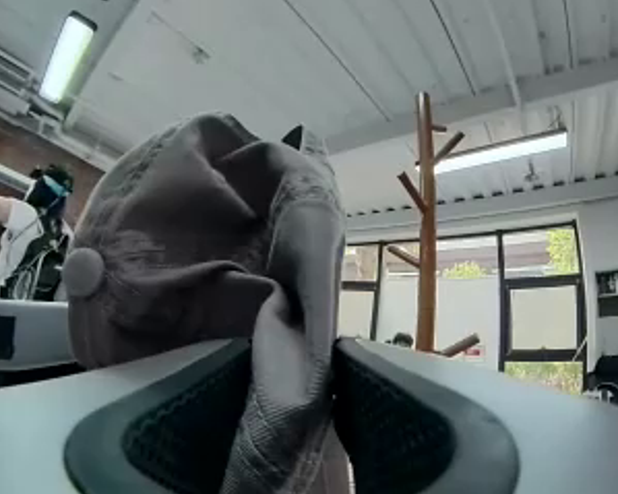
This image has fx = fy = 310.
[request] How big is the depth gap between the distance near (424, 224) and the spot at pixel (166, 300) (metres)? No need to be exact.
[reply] 0.5 metres
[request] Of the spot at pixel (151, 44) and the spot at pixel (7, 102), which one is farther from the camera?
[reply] the spot at pixel (7, 102)
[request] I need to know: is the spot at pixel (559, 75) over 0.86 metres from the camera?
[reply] yes
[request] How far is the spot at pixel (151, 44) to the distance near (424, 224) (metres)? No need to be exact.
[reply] 2.5 metres
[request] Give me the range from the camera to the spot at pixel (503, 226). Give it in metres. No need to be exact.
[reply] 3.8 metres
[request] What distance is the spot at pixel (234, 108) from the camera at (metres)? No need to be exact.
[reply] 2.6 metres
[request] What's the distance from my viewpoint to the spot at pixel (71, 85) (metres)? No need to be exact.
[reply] 2.4 metres
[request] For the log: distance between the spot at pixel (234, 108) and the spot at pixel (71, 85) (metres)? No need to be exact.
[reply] 1.8 metres
